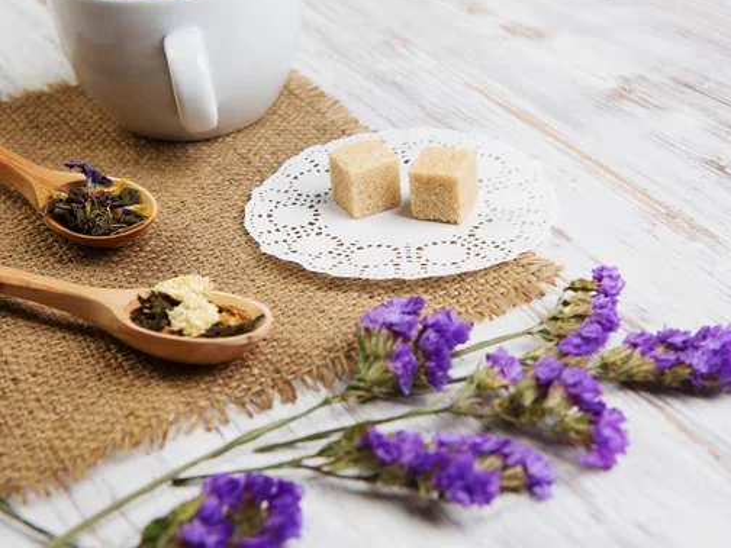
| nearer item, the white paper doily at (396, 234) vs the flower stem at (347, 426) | the flower stem |
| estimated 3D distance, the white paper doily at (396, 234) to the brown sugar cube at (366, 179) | 2.2 centimeters |
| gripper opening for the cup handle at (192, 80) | 1.4 centimeters |
